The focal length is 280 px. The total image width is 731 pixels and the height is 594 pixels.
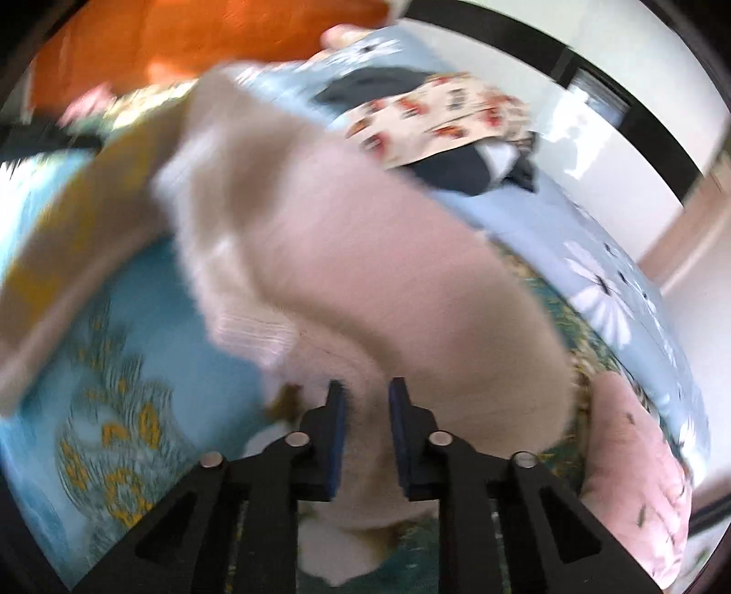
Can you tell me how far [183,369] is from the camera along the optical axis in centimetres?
14.4

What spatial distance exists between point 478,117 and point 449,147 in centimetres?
7.2

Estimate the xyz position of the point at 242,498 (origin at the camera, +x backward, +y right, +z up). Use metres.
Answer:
(-0.059, -0.034, -0.050)

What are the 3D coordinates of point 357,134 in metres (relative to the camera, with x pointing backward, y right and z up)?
(-0.344, -0.012, 0.260)

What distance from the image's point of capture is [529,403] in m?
0.122

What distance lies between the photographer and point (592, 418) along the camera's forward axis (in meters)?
0.215

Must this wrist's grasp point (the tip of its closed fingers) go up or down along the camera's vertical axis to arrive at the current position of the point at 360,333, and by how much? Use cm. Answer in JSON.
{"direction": "up", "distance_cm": 2.9}

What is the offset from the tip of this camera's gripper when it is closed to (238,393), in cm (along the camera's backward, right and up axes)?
(-1.9, -7.6, -0.9)

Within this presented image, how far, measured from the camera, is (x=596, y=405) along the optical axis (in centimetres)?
21.9

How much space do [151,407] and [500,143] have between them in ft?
1.699

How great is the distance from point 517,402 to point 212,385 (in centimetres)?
16.9

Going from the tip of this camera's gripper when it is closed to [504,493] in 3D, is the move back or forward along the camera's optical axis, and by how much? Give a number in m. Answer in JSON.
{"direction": "back", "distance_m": 0.071}

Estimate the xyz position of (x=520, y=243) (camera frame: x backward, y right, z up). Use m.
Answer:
(-0.355, 0.225, 0.105)

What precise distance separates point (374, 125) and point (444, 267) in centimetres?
32.7

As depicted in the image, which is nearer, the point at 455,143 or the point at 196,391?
the point at 196,391

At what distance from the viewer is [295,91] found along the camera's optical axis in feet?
1.426

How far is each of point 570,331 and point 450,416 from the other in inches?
11.25

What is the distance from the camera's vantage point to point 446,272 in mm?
134

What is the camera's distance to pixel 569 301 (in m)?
0.339

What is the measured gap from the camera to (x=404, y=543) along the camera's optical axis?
0.396 ft

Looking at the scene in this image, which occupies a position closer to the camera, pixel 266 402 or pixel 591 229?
pixel 266 402

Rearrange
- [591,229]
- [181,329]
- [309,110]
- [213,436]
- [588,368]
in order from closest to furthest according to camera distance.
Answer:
[213,436], [181,329], [588,368], [309,110], [591,229]

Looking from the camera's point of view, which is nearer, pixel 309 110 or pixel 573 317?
pixel 573 317

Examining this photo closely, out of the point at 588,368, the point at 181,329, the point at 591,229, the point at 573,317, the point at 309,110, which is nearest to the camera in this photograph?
the point at 181,329

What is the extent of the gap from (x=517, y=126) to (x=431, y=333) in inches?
17.07

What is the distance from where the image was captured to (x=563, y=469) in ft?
0.569

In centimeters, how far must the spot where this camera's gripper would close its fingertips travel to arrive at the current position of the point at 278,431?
6.0
